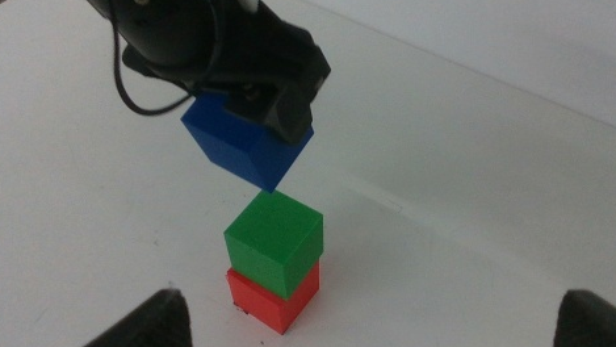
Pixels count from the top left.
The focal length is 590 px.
> Quick one: point 428,117 or point 86,220, which is farther out from the camera? Reply in plain English.
Probably point 428,117.
> How far back from the lens is point 322,141, in mm? A rough figure will do. Reply in plain English.
Around 600 millimeters.
> Please compare point 206,176 and point 9,345 and say which is nearer to the camera. Reply in plain English.
Closer: point 9,345
> How do point 579,321 and point 41,24 compare, which is closer to the camera? Reply in plain English.
I'd say point 579,321.
> What is the Euclidean distance between point 9,345 and point 206,176, in mm? A rough figure will do. Reply in plain English.
Looks like 210 millimeters.
> How far are point 428,117 and point 322,141 from each other, in mm? A rough figure will do. Reply in plain English.
Just about 120 millimeters.
